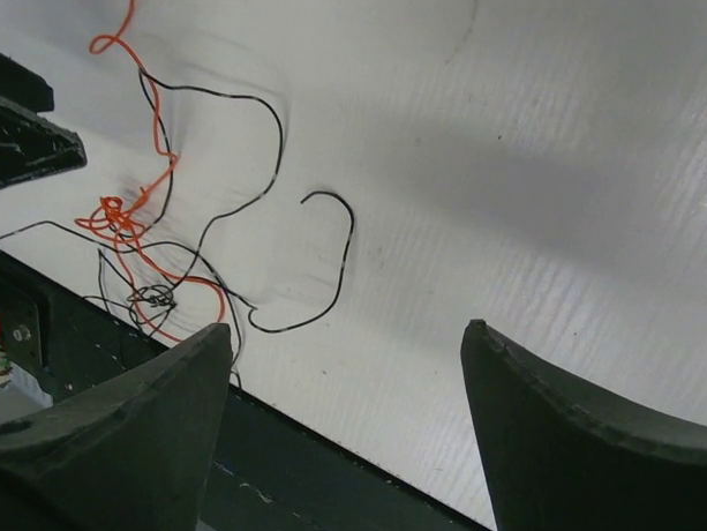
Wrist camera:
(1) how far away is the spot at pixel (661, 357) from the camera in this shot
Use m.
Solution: 0.190 meters
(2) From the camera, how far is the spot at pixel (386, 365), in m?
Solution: 0.249 meters
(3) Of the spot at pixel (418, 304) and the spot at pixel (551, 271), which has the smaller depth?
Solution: the spot at pixel (551, 271)
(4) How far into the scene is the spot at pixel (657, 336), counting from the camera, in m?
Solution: 0.188 meters
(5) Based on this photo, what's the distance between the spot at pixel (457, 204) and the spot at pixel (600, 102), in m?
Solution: 0.064 meters
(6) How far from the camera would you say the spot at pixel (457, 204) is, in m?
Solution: 0.210 meters
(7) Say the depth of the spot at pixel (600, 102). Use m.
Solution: 0.176 meters
